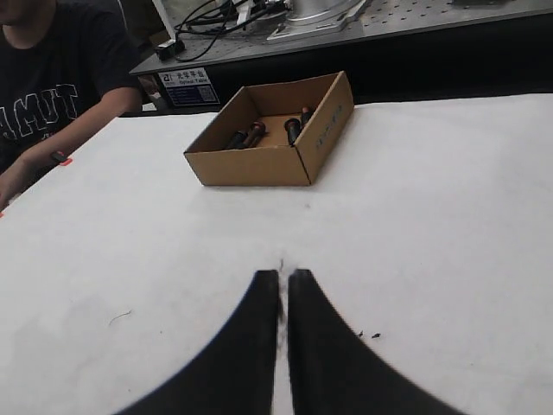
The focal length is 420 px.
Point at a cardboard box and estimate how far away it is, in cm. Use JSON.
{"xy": [275, 163], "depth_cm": 41.8}
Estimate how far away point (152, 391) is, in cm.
29.5
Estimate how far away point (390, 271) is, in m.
0.312
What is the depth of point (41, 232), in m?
0.528
